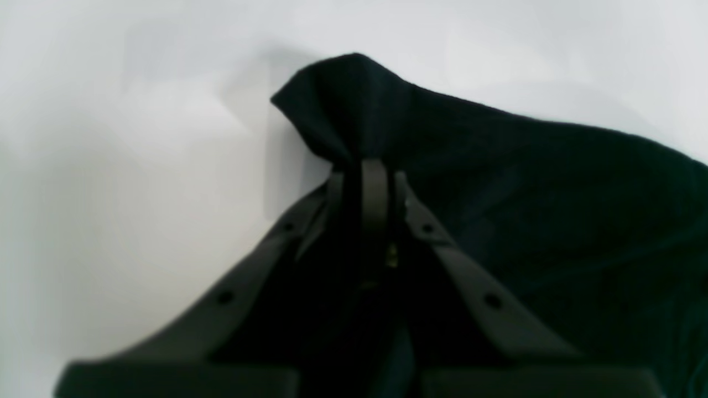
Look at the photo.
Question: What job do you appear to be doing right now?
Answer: Handling or folding dark fabric

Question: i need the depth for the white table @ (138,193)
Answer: 12.8 centimeters

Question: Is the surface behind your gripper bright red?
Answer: No, it's whitish-grey

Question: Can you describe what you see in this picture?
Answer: A dark gripper reaches in from the bottom edge and appears to pinch a bunched piece of black cloth over a plain, pale surface.

